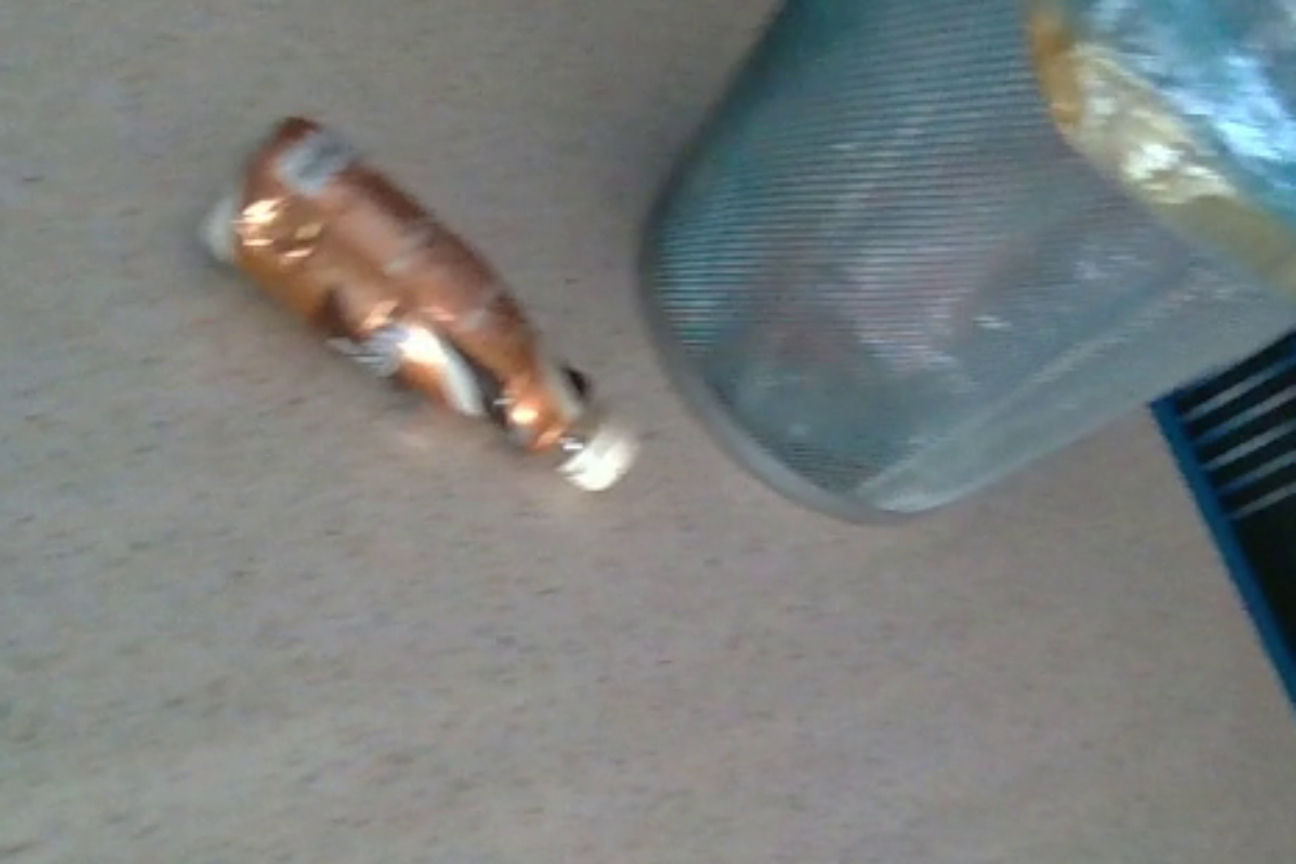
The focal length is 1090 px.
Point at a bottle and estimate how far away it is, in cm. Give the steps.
Location: (313, 221)
Edges: (243, 170), (626, 467)
Size in the image = √((626 − 243)² + (467 − 170)²) = 485 px
True size ≈ 16.3 cm
Depth = focal length × true size / size in the image = 1090 × 16.3 / 485 = 36.6 cm
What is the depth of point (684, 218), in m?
0.473
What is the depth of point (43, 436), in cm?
33.4
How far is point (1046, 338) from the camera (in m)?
0.390
